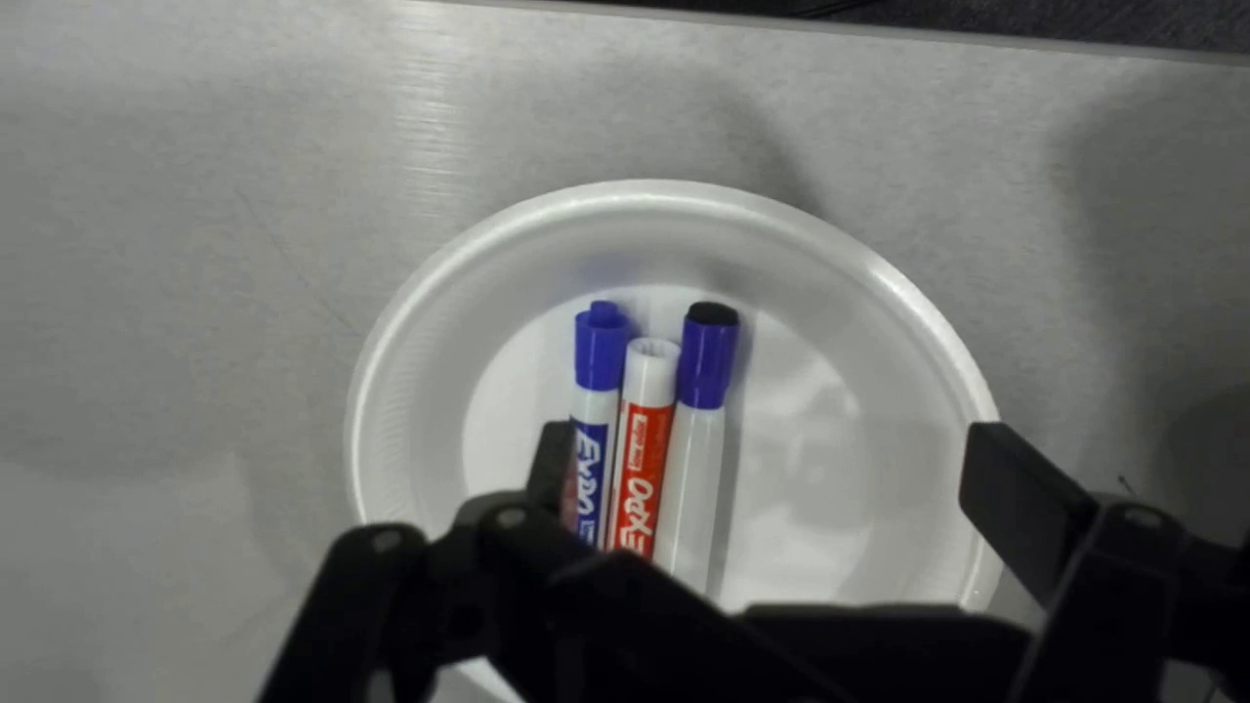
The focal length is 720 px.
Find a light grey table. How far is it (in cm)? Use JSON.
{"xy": [196, 196], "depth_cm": 25.5}
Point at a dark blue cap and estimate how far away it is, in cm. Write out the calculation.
Location: (707, 363)
Edge pixels: (700, 408), (714, 302)
Apparent size = sqrt((714 - 700)**2 + (408 - 302)**2) = 107 px
True size ~ 3.4 cm
Distance = focal length * true size / apparent size = 720 * 3.4 / 107 = 22.9 cm
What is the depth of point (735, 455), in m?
0.256
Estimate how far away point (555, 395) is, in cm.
26.0
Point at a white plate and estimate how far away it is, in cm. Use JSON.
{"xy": [411, 294], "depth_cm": 22.9}
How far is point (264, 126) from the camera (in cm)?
24.1
